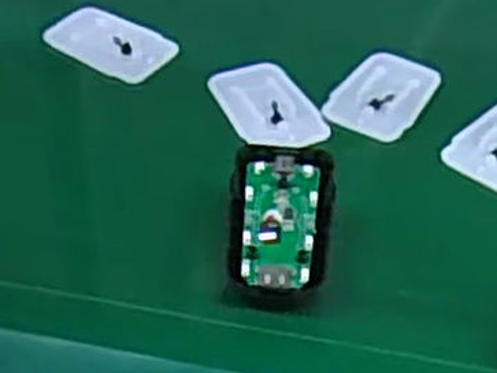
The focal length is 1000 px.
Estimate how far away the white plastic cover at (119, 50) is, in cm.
55.2
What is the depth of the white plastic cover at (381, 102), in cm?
53.2
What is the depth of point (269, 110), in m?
0.52
